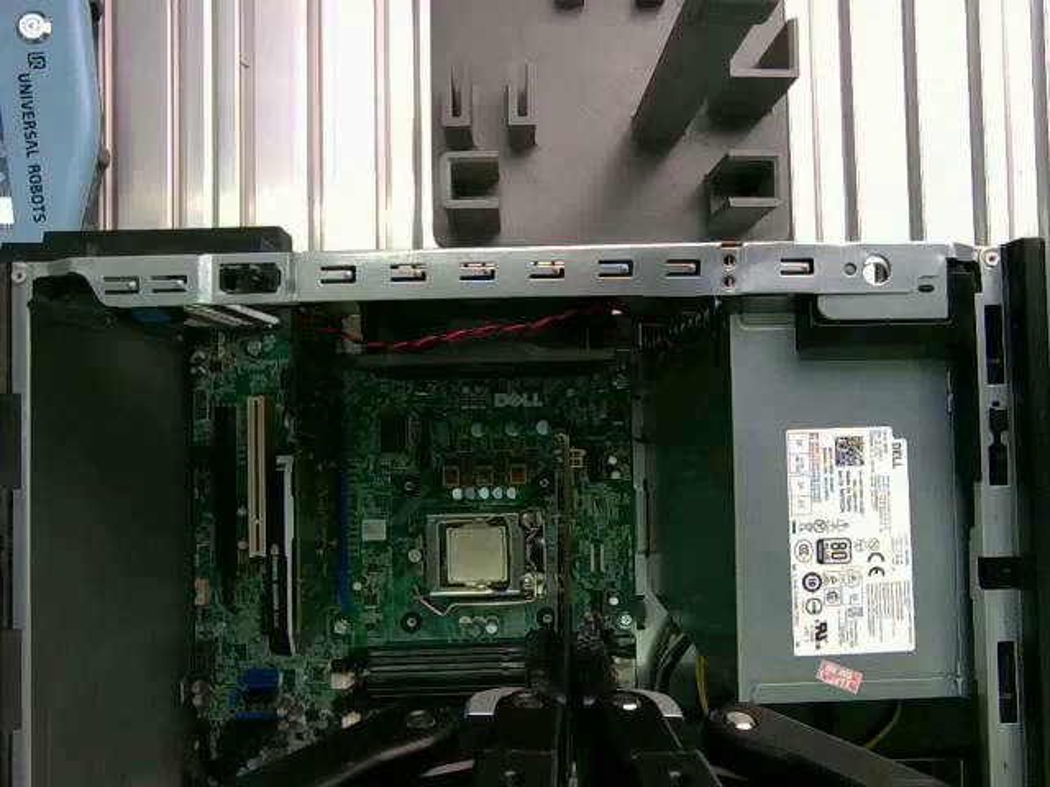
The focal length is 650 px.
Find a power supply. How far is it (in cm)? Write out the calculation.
Position in the image: (837, 510)
Endpoints: (847, 358), (855, 673)
Span in the image = sqrt((855 - 847)**2 + (673 - 358)**2) = 315 px
Real span ~ 10.9 cm
Depth = focal length * real span / span in the image = 650 * 10.9 / 315 = 22.5 cm
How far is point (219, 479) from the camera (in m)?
0.356
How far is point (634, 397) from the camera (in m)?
0.373
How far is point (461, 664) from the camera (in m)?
0.362
